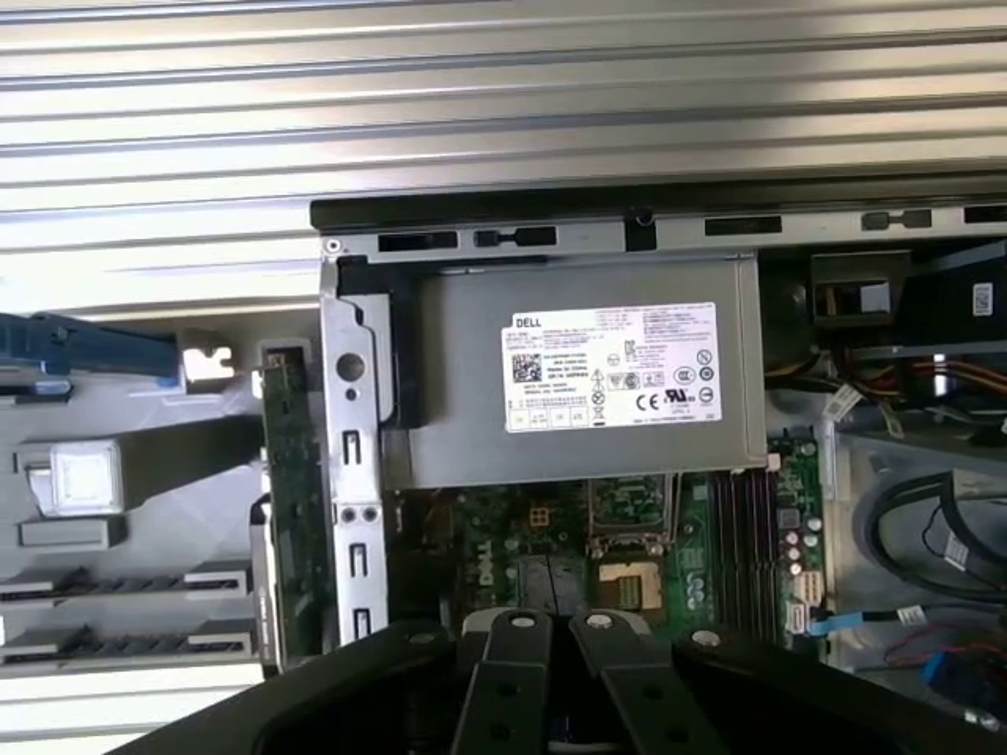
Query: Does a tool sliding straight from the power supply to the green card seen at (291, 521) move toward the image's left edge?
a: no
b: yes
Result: b: yes
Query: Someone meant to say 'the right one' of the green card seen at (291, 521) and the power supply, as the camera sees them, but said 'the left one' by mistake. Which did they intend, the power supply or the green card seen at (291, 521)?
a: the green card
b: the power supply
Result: b: the power supply
